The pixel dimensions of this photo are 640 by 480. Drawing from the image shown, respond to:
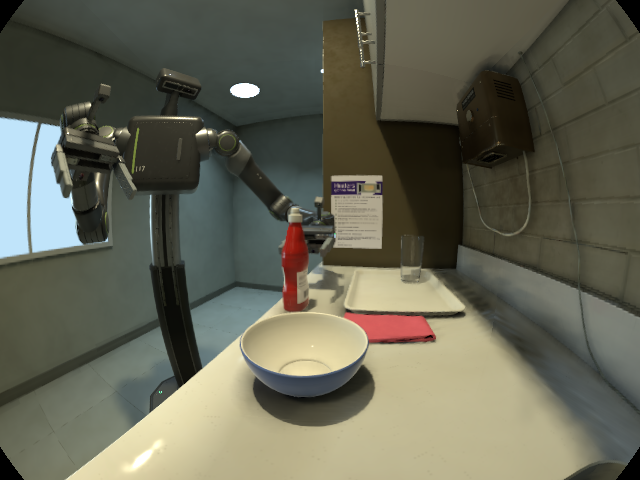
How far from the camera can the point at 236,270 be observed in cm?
346.0

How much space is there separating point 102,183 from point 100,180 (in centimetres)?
1.2

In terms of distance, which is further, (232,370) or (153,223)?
(153,223)

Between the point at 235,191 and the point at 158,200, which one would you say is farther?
the point at 235,191

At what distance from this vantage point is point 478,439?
0.124 metres

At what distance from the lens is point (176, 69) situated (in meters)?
1.483

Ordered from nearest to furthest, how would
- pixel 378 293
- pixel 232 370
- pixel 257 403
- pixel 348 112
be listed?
pixel 257 403 < pixel 232 370 < pixel 378 293 < pixel 348 112

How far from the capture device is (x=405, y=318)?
41.6 centimetres

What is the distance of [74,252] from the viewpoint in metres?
1.025

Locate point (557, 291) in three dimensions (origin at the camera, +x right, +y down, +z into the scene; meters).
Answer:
(0.449, 0.097, 0.259)

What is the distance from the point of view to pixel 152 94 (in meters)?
1.569

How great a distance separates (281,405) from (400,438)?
133 millimetres

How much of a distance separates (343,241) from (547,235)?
2.413ft

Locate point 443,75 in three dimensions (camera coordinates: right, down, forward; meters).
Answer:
(0.346, -0.461, 0.462)

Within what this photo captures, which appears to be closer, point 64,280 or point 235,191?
point 64,280

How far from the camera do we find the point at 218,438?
14.8 centimetres

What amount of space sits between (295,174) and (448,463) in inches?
127.07

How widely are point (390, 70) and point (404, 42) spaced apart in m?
0.128

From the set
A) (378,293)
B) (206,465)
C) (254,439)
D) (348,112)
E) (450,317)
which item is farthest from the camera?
(348,112)

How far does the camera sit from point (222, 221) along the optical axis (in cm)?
311.7

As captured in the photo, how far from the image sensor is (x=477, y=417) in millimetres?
153

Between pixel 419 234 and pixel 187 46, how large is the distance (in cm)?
223.6

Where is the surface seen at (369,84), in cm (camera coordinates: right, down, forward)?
(22.1, -69.3, 84.5)
